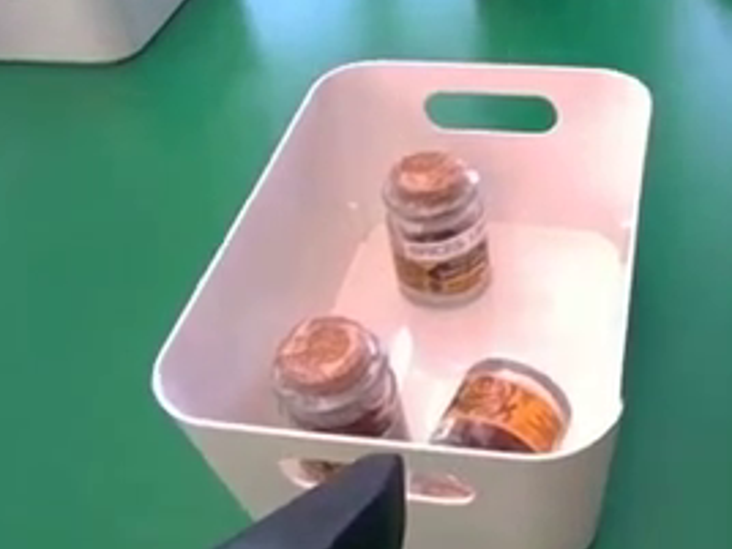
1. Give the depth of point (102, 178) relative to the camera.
Approx. 50.3 cm
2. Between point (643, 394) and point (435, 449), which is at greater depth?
Point (643, 394)
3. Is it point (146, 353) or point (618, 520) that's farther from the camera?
Point (146, 353)
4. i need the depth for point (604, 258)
Approx. 38.7 cm
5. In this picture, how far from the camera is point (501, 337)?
Approx. 36.5 cm
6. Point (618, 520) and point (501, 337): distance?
Approx. 9.7 cm
